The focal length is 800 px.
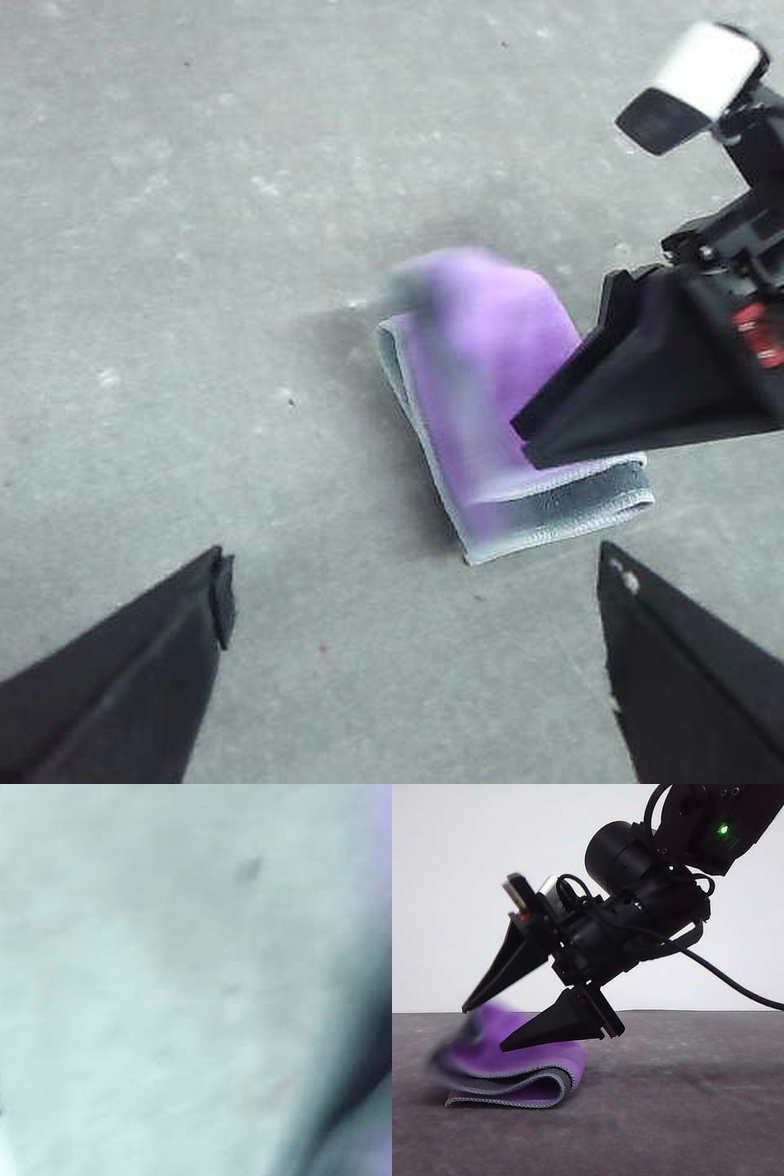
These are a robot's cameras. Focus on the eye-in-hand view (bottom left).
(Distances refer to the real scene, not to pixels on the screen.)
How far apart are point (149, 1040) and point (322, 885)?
0.099 metres

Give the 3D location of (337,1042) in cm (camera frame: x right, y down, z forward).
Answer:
(3.7, 1.6, 21.1)

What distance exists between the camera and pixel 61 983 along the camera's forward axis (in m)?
0.375

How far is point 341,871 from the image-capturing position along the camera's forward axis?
0.731 feet

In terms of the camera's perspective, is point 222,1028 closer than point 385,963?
No

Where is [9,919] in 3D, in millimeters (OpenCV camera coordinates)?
(-93, -30, 445)

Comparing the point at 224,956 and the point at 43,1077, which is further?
the point at 43,1077

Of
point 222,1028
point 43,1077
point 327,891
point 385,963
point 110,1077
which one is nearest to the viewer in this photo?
point 385,963

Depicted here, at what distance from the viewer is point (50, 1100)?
14.28 inches

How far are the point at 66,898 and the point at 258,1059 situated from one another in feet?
0.565

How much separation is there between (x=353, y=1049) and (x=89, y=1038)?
16.0 cm

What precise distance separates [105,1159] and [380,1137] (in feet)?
0.483

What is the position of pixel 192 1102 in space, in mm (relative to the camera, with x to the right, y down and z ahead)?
(-2, 40, 267)

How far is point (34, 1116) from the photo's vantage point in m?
0.375

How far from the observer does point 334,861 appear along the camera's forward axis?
22.7cm

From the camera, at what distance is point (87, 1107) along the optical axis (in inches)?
13.03

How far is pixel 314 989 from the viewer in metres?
0.223

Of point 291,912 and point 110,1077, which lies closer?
point 291,912

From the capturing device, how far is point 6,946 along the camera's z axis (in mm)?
441

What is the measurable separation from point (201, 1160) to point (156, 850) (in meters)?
0.124

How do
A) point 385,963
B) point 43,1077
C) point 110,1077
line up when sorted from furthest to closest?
point 43,1077
point 110,1077
point 385,963

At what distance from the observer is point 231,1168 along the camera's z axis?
242mm

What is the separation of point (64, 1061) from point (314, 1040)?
0.537 ft
